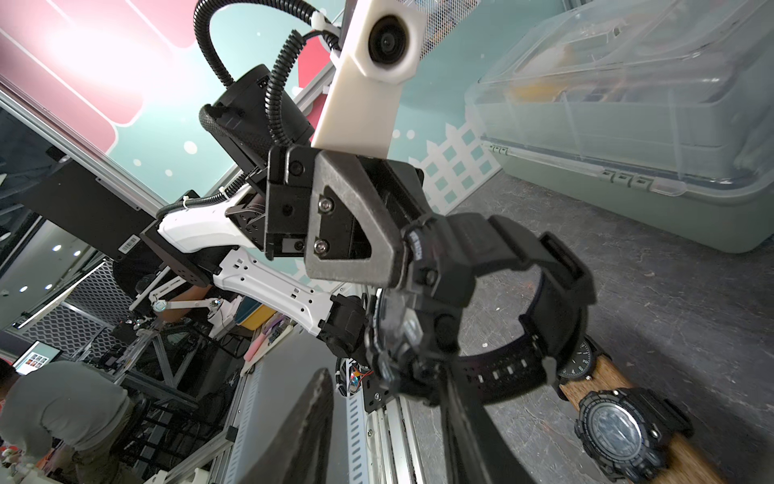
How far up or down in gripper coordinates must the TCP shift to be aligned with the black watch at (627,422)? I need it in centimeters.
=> 11.8 centimeters down
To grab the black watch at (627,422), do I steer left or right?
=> right
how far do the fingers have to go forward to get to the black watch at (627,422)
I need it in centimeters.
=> 6.0 centimeters
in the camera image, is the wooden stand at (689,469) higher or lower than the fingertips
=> lower
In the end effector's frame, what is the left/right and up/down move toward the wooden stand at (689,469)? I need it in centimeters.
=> 20.4 centimeters to the right; 12.2 centimeters down
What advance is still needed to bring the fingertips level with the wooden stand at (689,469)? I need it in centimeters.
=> 3.5 centimeters
